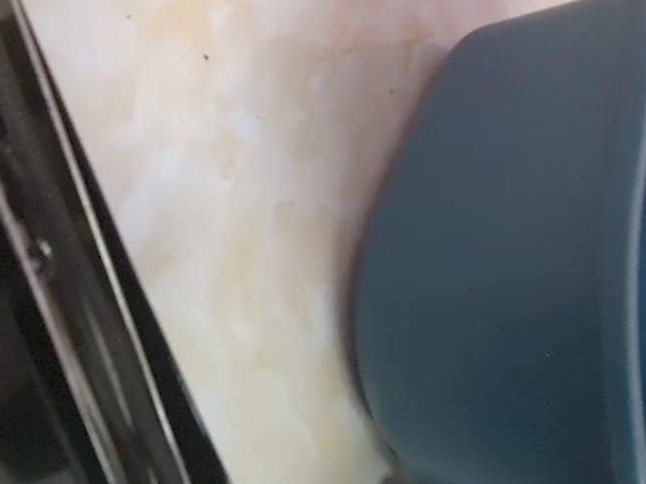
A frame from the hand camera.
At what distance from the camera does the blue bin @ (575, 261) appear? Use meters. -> 0.147 m
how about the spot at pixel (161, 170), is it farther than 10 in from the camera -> No
